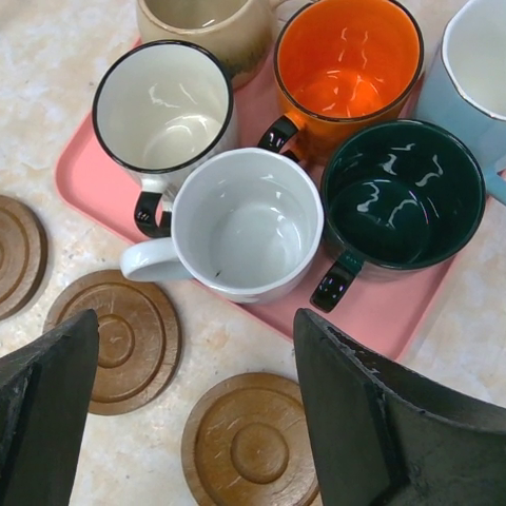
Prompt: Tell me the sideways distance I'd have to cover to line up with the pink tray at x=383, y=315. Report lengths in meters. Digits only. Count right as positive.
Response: 0.13

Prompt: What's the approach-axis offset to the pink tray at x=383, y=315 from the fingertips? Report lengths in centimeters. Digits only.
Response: 10

